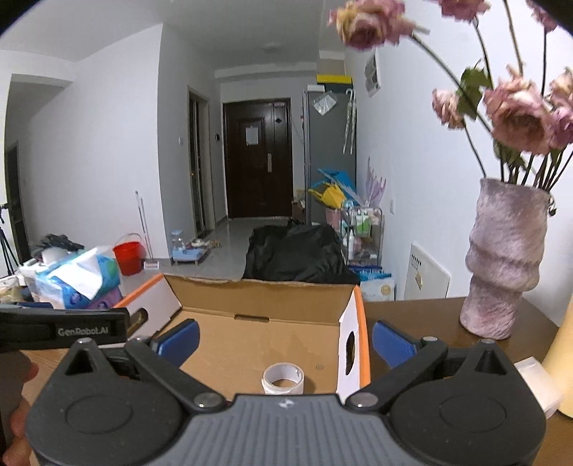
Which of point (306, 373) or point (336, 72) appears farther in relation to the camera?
point (336, 72)

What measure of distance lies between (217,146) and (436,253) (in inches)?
156.37

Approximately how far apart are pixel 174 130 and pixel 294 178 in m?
2.340

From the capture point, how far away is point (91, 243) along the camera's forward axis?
2553 millimetres

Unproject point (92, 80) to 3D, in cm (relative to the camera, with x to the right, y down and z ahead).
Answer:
(-223.2, -204.8, 189.3)

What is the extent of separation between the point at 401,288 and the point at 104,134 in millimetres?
3126

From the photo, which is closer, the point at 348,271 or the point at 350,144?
the point at 348,271

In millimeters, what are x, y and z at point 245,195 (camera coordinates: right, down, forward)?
(-740, -1112, 4560)

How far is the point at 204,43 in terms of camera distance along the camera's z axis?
249.4cm

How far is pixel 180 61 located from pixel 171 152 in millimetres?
1218

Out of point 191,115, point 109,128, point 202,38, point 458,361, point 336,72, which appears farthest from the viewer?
point 191,115

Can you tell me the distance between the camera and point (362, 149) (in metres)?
2.374

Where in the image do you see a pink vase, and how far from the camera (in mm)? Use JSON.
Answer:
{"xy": [505, 265], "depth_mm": 275}

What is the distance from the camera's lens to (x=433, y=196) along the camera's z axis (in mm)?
1044

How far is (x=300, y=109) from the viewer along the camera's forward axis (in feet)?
13.126

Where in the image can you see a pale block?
(537, 384)

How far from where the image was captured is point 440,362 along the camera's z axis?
0.075 metres

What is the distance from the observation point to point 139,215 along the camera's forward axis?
246.0 centimetres

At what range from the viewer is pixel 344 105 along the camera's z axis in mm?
2451
